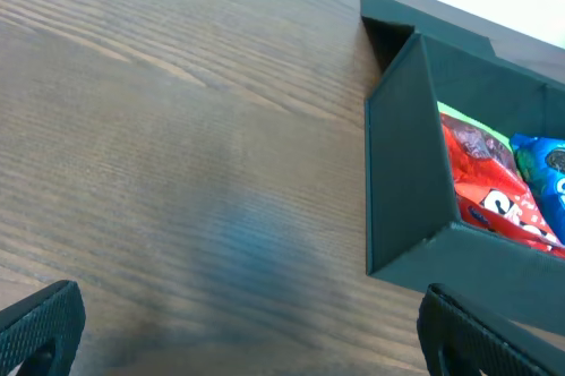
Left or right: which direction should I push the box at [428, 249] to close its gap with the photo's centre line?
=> Left
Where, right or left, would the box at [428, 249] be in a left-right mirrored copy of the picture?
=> Left
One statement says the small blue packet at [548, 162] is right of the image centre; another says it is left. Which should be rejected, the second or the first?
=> The second
